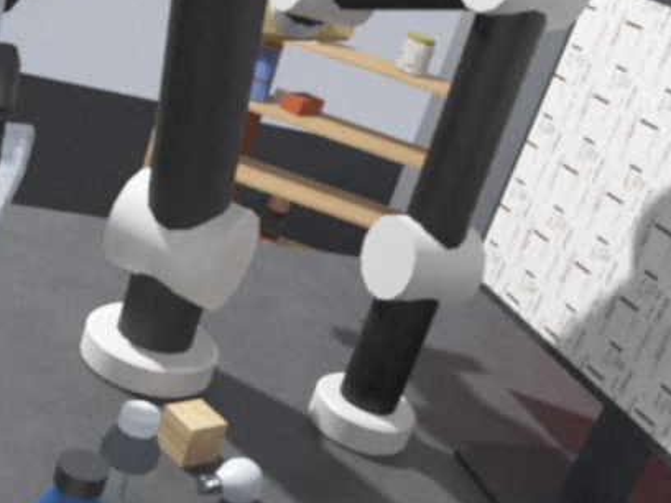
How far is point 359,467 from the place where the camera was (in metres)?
0.995

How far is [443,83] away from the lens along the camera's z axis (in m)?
2.675

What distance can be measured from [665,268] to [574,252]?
12.3 cm

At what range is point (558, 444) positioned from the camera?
118.9 cm

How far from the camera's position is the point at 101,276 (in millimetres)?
1192

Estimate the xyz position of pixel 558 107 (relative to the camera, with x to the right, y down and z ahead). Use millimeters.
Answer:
(236, -153, 1143)

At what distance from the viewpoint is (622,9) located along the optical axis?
1.080 metres

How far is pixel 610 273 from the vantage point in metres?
1.037

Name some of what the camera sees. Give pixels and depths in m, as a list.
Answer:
- bulb [232, 482]: 0.848 m
- bottle [130, 459]: 0.752 m

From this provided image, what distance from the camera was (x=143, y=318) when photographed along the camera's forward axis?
3.222ft

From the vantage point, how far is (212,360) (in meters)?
1.022

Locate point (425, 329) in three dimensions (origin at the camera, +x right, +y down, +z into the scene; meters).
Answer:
(0.085, 0.075, 1.007)
